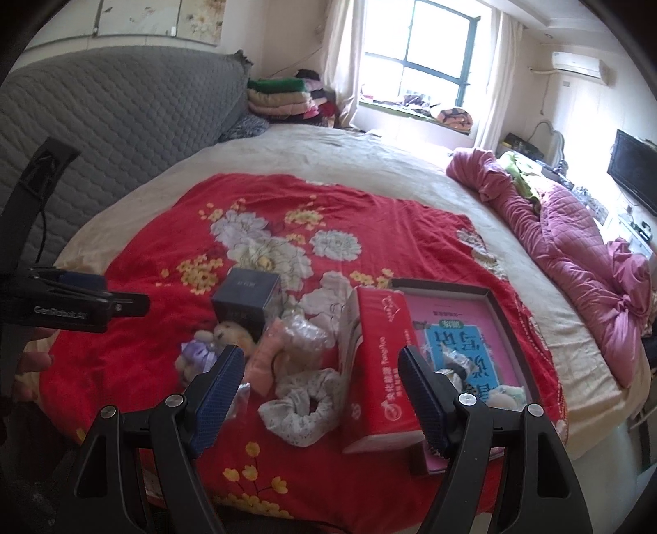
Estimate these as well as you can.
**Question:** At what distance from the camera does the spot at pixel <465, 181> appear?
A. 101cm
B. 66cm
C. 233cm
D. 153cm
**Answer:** A.

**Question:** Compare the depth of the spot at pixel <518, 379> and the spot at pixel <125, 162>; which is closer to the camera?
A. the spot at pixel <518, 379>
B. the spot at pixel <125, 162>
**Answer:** A.

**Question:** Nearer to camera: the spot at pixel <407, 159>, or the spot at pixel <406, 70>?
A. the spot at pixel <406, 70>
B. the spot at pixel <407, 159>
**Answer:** B.

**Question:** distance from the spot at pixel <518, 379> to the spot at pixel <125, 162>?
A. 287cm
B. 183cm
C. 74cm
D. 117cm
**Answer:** D.

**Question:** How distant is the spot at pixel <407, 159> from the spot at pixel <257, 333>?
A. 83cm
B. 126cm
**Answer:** B.

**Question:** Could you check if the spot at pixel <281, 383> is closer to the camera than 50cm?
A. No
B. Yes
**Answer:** B.

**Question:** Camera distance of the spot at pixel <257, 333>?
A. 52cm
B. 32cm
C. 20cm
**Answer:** B.

